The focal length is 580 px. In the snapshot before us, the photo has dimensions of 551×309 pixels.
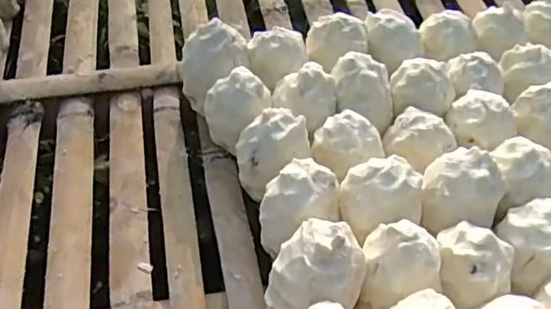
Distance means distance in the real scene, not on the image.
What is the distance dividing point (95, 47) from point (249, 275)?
1.476ft

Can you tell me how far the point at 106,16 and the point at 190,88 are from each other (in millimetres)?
259

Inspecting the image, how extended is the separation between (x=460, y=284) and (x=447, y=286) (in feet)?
0.040

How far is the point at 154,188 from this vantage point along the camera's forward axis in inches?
28.10

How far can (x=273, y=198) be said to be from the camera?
602 millimetres

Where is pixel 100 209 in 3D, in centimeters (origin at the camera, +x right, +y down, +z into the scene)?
(-20.7, 6.5, 69.0)

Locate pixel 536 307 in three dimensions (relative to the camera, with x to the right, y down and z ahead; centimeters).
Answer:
(22.7, 13.3, 51.2)

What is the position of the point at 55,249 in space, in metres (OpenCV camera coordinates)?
(-0.243, 0.104, 0.643)

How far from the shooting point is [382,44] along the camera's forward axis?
77.1 cm

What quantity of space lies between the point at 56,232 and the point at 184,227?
5.64 inches

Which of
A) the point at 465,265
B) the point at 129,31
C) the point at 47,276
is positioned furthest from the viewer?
the point at 129,31

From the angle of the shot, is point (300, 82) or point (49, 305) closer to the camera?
point (49, 305)

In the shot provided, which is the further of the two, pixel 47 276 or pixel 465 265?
pixel 47 276

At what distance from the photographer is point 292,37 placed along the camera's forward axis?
2.483 feet

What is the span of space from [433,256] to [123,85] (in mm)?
489

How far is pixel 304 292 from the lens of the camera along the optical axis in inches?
20.82

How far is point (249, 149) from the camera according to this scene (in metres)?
0.657

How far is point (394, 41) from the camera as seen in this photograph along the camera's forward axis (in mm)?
767

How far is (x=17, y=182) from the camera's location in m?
0.706

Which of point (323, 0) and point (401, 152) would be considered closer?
point (401, 152)

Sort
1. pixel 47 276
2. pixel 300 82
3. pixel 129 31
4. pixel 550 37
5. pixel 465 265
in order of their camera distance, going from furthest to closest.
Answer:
pixel 129 31, pixel 550 37, pixel 300 82, pixel 47 276, pixel 465 265

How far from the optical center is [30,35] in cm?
88.8

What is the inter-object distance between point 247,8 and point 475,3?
1.197 feet
